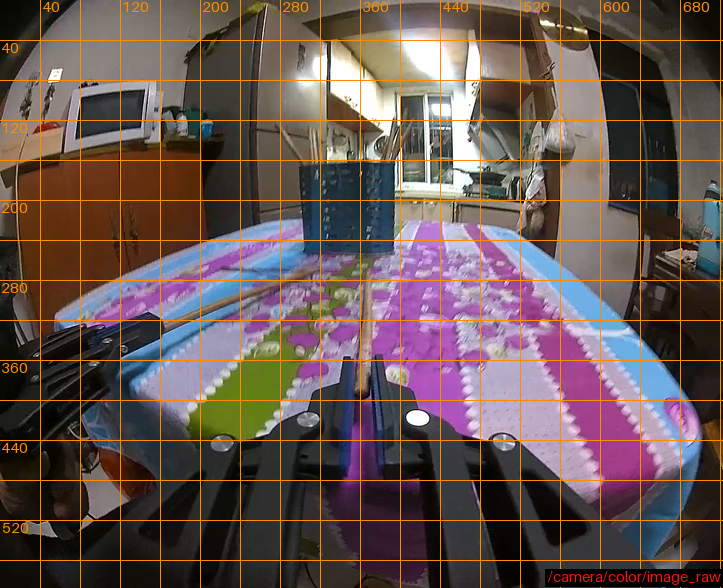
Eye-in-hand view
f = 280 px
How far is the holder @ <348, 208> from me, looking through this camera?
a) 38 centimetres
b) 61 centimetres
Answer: a) 38 centimetres
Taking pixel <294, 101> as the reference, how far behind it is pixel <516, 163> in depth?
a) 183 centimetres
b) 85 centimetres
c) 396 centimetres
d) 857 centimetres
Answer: b) 85 centimetres
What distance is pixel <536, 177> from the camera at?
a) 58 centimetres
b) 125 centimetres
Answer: b) 125 centimetres
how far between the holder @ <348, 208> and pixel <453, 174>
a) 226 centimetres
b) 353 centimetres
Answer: b) 353 centimetres
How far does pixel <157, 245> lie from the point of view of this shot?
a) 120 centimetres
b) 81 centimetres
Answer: b) 81 centimetres
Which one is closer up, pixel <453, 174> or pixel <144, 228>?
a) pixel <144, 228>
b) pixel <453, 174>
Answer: a) pixel <144, 228>
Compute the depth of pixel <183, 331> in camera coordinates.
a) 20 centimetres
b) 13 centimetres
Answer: a) 20 centimetres
